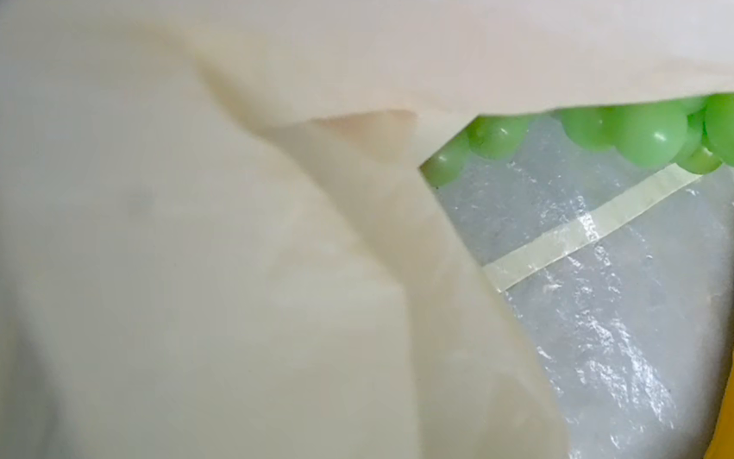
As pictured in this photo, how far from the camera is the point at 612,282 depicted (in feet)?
0.555

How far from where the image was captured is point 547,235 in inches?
6.49

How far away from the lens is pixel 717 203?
179 millimetres

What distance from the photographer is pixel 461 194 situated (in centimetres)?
16.0

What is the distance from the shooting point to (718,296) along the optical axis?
0.177 metres

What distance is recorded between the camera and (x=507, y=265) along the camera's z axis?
0.162 m

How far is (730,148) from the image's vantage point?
98 millimetres

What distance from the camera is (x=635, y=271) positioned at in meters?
0.171

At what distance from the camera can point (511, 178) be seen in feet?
0.535
